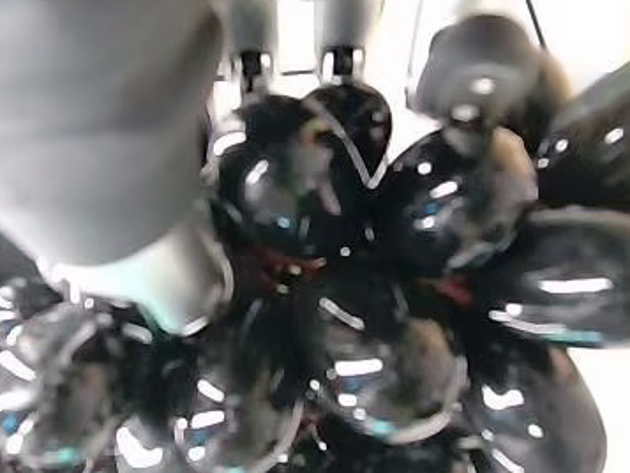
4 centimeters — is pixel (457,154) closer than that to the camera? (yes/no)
No
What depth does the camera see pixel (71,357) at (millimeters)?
~77 millimeters
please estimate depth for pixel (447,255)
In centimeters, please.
~8 centimeters
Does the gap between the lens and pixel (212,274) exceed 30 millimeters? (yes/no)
Yes
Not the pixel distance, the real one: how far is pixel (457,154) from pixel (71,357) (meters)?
~0.06 meters
